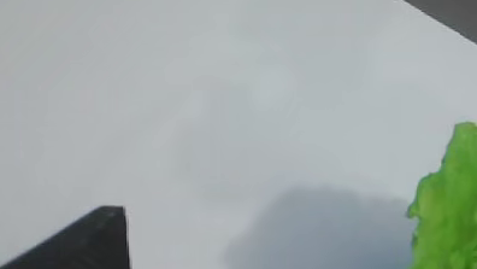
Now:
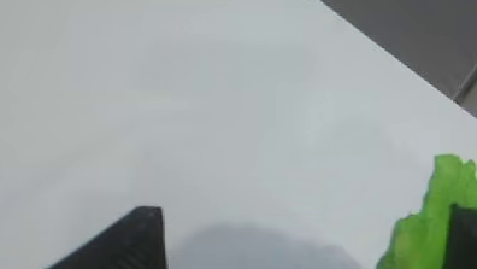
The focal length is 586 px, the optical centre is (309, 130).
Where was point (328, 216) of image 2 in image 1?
[389, 173]
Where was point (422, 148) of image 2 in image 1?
[470, 106]
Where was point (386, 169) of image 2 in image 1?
[438, 128]
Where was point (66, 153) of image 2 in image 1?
[173, 142]
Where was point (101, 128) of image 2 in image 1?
[196, 118]
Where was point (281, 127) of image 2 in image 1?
[343, 101]
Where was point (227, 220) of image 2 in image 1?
[304, 184]
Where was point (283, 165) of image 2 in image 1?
[347, 134]
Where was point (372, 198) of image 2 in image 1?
[427, 154]
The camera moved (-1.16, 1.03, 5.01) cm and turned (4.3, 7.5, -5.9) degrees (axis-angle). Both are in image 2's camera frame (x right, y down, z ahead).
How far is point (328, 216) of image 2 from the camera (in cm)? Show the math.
Match in image 1: (389, 173)
Lens distortion: small
Without the rotation = (389, 173) rotated by (-4.3, -7.5, 5.9) degrees = (305, 221)
Disparity in x = 305 - 328 = -23 px
Pixels from centre = 305 - 309 = -4 px
Depth = (focal length * move right - pixels from centre * move ahead) / disparity = (586 * (-1.16) - (-4) * 5.01) / (-23) = (-679.76 - (-20.04)) / (-23) = -659.72 / (-23) = 28.7 cm
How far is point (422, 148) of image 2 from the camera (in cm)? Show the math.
Match in image 1: (470, 106)
Lens distortion: small
Without the rotation = (470, 106) rotated by (-4.3, -7.5, 5.9) degrees = (389, 162)
Disparity in x = 389 - 422 = -33 px
Pixels from centre = 389 - 309 = 80 px
Depth = (focal length * move right - pixels from centre * move ahead) / disparity = (586 * (-1.16) - 80 * 5.01) / (-33) = (-679.76 - 400.8) / (-33) = -1080.56 / (-33) = 32.7 cm
